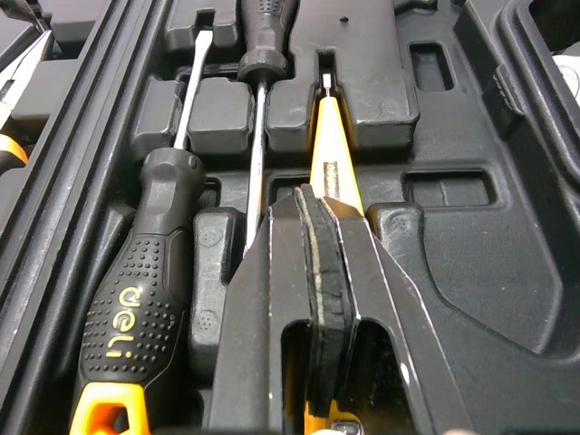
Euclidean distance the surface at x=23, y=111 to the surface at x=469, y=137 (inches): 6.3
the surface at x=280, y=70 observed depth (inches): 5.1
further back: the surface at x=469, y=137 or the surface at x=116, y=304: surface at x=469, y=137
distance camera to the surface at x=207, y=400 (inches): 3.5
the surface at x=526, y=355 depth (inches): 3.2
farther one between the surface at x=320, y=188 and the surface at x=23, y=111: surface at x=23, y=111
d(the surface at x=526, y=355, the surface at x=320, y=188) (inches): 2.5
